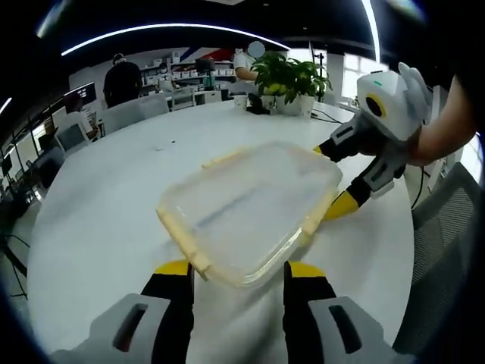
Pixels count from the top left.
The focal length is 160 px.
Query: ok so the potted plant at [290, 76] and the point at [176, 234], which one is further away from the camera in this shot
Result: the potted plant at [290, 76]
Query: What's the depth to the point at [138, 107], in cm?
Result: around 75.5 centimeters
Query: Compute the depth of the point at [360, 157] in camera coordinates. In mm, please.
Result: around 345 millimeters
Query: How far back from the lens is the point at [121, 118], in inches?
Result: around 27.3 inches
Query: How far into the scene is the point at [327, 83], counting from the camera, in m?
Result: around 0.552 meters
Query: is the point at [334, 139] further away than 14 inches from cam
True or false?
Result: false
